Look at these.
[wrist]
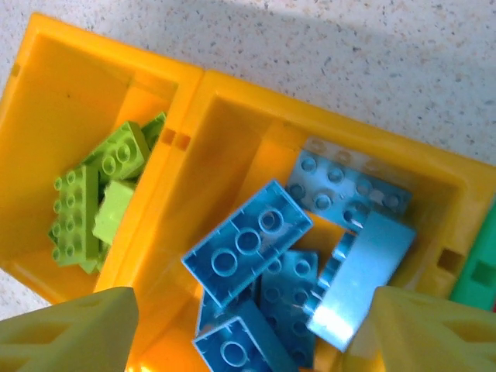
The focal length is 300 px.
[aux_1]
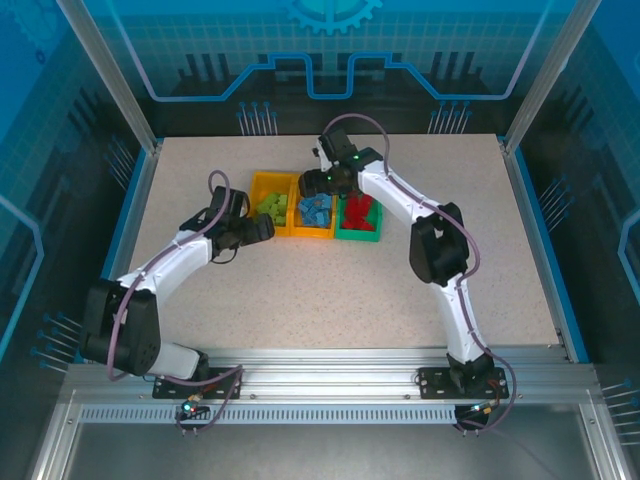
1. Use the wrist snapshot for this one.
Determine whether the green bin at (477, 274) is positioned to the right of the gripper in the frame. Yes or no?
Yes
